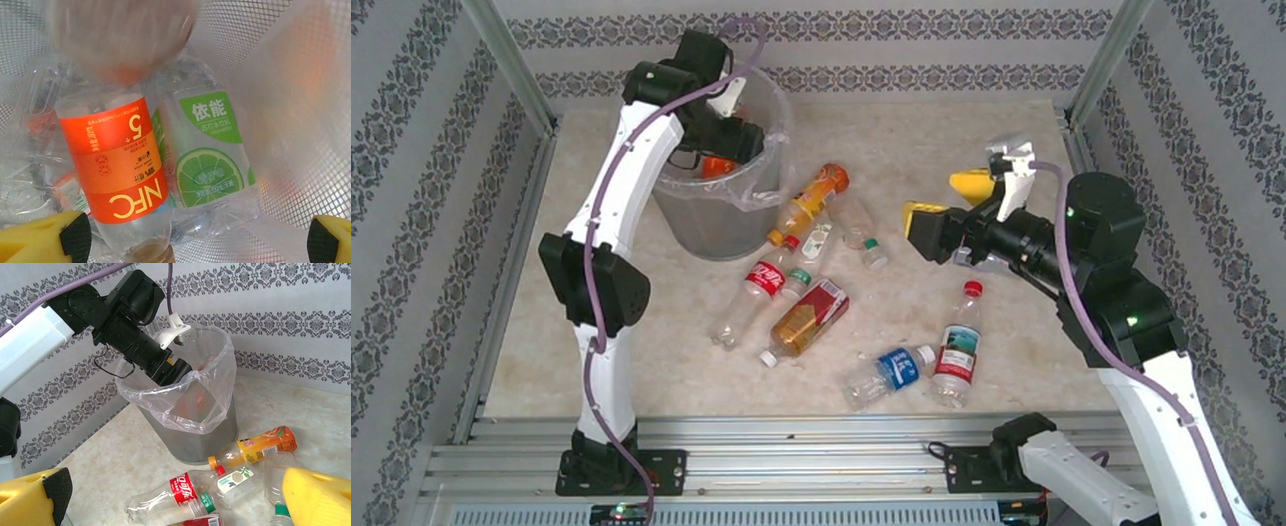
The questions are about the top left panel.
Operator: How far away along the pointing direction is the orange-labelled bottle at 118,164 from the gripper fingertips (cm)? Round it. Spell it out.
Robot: nine centimetres
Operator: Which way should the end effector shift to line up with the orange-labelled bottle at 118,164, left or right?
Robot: left
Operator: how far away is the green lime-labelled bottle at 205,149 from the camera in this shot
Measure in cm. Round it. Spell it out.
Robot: nineteen centimetres
